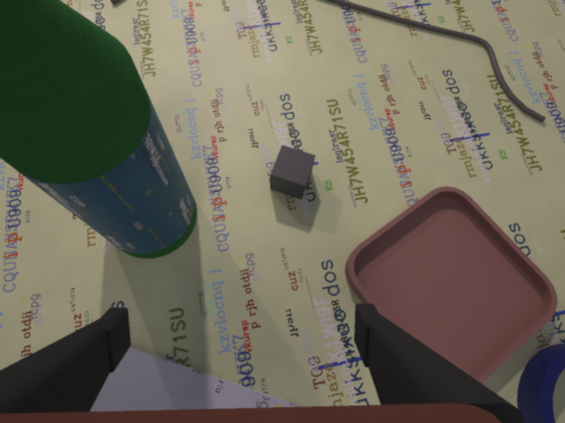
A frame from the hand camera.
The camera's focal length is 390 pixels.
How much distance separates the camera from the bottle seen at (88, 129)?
~148 mm
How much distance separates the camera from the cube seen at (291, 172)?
~291 mm
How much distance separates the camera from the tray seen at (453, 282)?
~290 mm
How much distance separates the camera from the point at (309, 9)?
~385 mm
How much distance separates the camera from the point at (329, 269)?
~293 mm
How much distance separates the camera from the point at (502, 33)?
~383 mm
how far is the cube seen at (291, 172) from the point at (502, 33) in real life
~268 mm
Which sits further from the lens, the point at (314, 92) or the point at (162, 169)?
the point at (314, 92)
